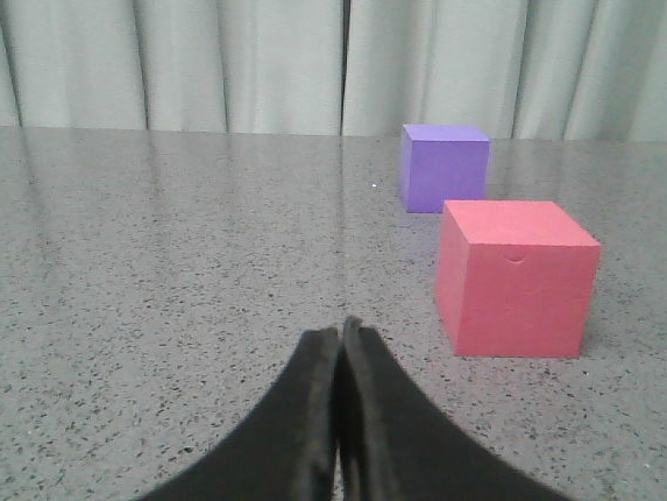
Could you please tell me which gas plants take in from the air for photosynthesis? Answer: Carbon dioxide
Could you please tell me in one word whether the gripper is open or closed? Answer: Closed
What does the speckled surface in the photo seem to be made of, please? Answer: Speckled stone, possibly granite
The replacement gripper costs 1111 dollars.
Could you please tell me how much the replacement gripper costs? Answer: 1111 dollars
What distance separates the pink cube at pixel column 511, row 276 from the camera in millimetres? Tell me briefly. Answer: Around 262 millimeters.
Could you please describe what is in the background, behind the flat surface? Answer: There is a pale, curtain-like backdrop with vertical folds.
